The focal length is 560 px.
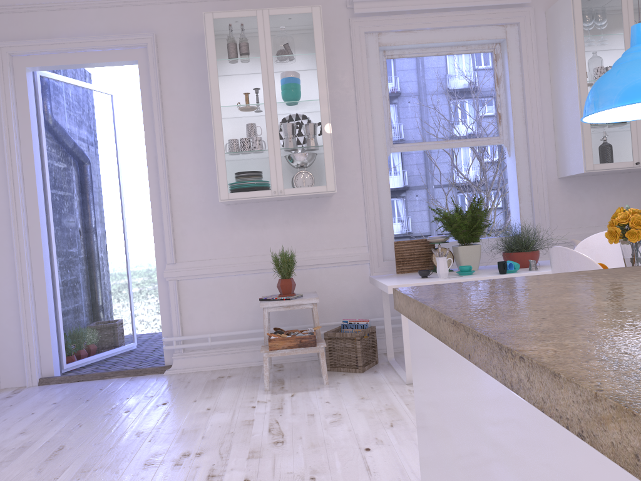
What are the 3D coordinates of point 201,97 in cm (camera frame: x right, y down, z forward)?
(-90, -109, 421)

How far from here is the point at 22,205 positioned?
13.6ft

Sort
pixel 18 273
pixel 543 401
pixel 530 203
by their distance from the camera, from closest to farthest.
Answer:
pixel 543 401
pixel 18 273
pixel 530 203

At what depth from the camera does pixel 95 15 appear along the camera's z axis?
416cm

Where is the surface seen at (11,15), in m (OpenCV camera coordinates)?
(-2.29, -1.67, 4.12)

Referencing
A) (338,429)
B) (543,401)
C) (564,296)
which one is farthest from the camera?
(338,429)

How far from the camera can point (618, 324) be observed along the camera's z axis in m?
0.63

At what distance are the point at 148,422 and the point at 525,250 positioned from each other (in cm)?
253

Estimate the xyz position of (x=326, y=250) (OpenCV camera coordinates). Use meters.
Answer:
(0.05, 0.08, 4.28)

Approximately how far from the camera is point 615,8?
3998 mm

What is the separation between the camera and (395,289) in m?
1.17

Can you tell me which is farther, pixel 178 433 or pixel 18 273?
pixel 18 273

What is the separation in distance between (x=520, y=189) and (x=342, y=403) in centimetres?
236

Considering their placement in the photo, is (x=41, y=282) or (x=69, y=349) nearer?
(x=41, y=282)

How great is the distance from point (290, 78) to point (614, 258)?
234 centimetres

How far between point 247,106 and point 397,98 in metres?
1.29

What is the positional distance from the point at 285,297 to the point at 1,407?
1.99m

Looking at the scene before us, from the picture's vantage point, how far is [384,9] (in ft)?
13.8

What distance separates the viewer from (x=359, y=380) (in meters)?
3.56

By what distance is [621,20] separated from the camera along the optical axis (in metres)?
4.00

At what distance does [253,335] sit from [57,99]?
2521mm

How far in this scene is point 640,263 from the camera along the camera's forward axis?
2458 millimetres

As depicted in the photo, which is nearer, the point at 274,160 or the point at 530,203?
the point at 274,160
